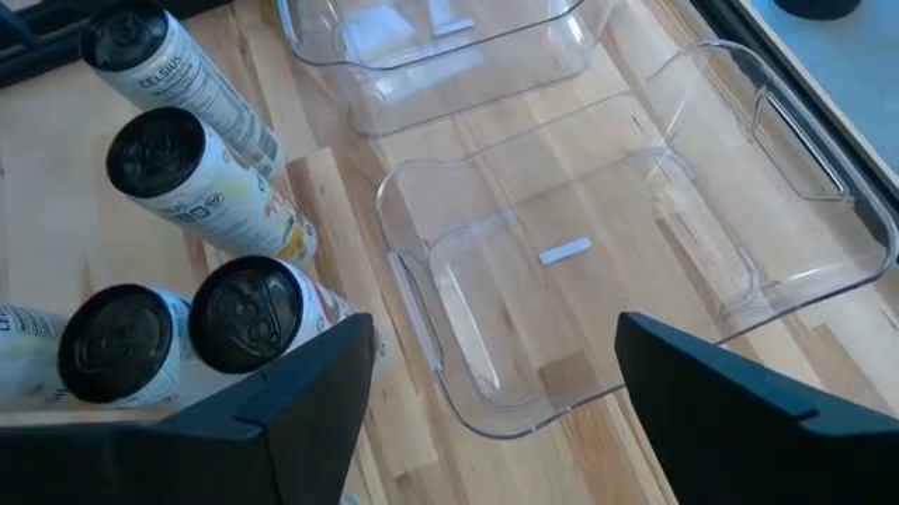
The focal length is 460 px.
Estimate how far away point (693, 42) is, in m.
0.410
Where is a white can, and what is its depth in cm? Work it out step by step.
Location: (122, 338)
Endpoints: (112, 404), (133, 284)
Span in the image = √((133 - 112)² + (404 - 284)²) = 122 px
Actual span ≈ 5.4 cm
Distance from the camera = focal length · actual span / span in the image = 460 · 5.4 / 122 = 20.4 cm
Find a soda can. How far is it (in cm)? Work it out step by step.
Location: (260, 309)
Endpoints: (193, 345), (308, 278)
Span in the image = √((308 - 193)² + (345 - 278)²) = 133 px
Actual span ≈ 5.8 cm
Distance from the camera = focal length · actual span / span in the image = 460 · 5.8 / 133 = 20.1 cm
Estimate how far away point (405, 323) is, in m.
0.355
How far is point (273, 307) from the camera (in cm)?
20.5
